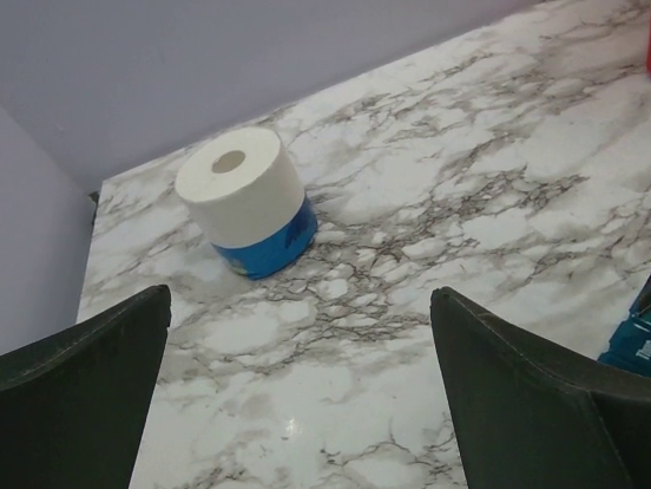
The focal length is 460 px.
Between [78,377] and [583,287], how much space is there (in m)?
0.372

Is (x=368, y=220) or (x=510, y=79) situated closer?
(x=368, y=220)

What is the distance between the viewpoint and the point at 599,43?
0.549m

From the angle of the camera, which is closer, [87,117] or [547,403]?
[547,403]

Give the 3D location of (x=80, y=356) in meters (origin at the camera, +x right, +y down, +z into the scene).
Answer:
(-0.051, 0.023, 0.094)

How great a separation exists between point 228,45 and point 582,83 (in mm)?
434

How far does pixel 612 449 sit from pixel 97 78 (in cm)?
68.0

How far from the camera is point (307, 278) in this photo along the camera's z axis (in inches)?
17.89

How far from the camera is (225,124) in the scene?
0.684 metres

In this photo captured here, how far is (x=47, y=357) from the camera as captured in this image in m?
0.088

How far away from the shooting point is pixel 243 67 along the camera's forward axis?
2.068 feet

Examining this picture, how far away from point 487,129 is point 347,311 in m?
0.265

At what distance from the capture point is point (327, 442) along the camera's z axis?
0.349 m

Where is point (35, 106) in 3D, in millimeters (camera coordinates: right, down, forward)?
(-386, -183, 602)

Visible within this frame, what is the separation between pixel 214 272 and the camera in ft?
1.637

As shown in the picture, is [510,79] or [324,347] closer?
[324,347]

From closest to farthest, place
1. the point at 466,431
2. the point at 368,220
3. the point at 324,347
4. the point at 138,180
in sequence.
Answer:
the point at 466,431 < the point at 324,347 < the point at 368,220 < the point at 138,180

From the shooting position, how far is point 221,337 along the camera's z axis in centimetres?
44.0

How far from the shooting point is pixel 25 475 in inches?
3.05

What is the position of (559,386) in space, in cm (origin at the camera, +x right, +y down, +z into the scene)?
(3.6, 2.2, 7.1)

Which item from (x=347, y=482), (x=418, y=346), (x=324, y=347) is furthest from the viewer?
(x=324, y=347)

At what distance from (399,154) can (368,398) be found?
11.22 inches

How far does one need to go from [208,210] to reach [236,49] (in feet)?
1.006
